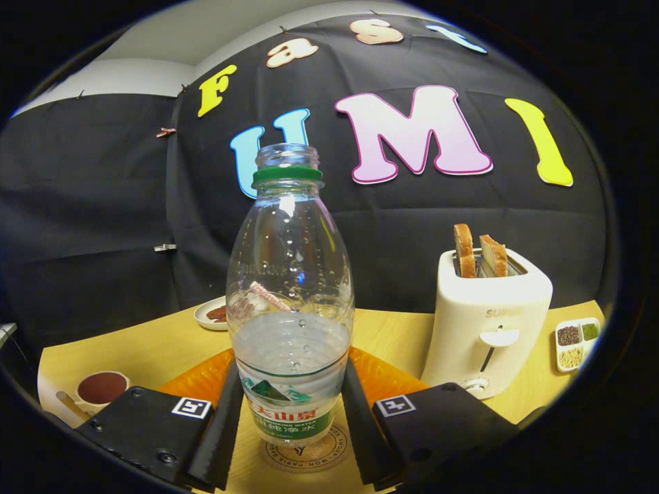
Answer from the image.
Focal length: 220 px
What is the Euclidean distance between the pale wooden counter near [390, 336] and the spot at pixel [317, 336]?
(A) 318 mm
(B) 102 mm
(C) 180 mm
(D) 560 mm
A
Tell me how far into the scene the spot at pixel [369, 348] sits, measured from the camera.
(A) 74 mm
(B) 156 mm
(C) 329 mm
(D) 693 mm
C
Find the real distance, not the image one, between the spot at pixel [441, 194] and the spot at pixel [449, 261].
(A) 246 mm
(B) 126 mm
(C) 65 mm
A
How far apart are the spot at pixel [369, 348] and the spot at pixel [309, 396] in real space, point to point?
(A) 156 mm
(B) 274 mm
B
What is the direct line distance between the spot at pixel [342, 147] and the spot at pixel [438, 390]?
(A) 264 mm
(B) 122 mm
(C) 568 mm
C
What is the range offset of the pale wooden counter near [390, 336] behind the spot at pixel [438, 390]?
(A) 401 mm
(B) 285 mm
B
